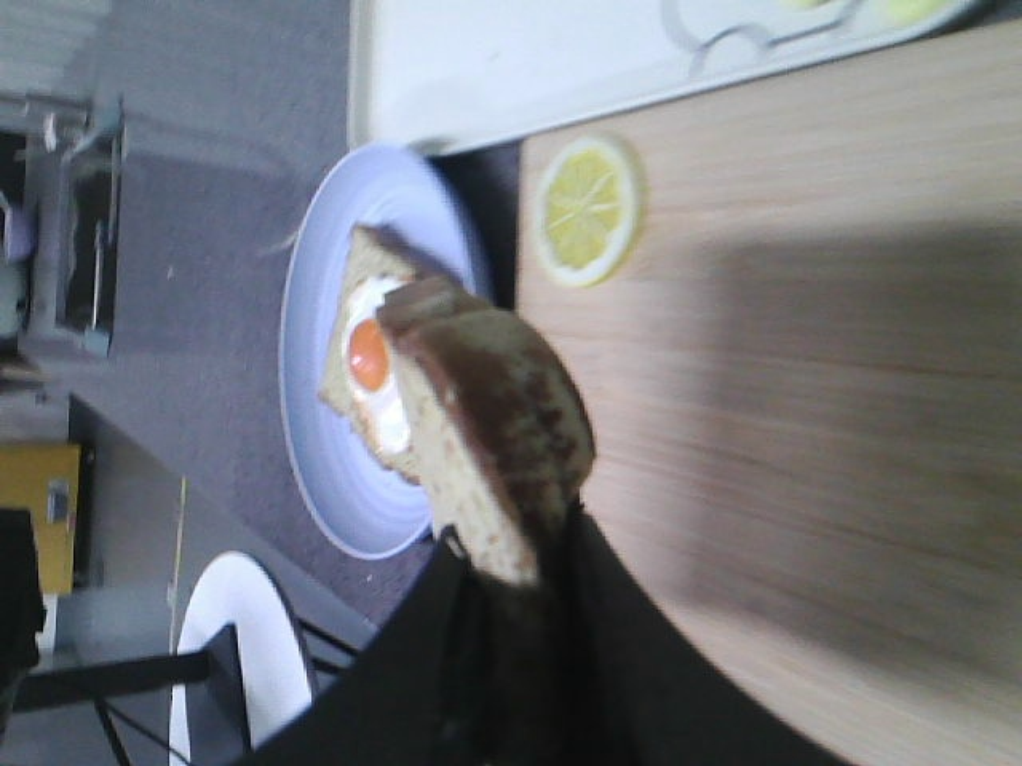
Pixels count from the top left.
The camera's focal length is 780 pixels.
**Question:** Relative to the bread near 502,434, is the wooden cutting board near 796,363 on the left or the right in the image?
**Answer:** right

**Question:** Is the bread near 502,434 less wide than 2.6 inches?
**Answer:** yep

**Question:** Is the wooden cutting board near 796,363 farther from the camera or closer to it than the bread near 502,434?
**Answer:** farther

